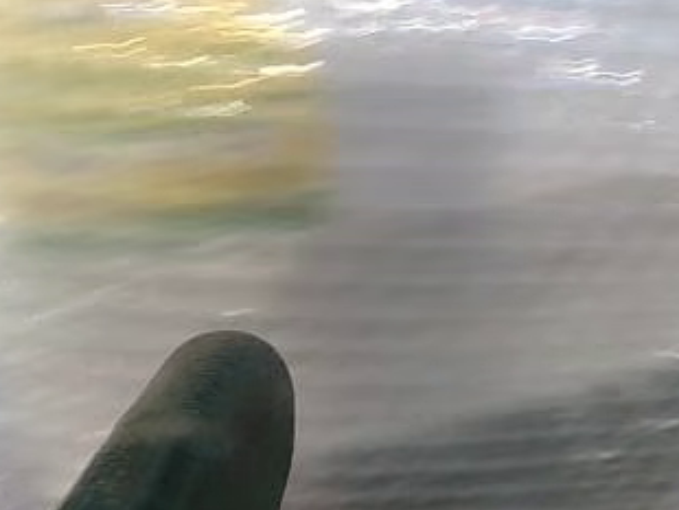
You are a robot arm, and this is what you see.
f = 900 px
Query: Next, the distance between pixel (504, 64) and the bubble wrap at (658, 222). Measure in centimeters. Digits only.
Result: 5.1
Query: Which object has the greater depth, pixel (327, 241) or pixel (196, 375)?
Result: pixel (327, 241)
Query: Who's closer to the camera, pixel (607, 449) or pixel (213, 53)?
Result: pixel (213, 53)
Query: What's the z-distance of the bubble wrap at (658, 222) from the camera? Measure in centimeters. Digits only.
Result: 18.4
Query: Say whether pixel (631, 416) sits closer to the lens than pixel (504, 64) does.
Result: nope
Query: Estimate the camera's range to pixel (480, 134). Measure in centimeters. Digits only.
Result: 17.0
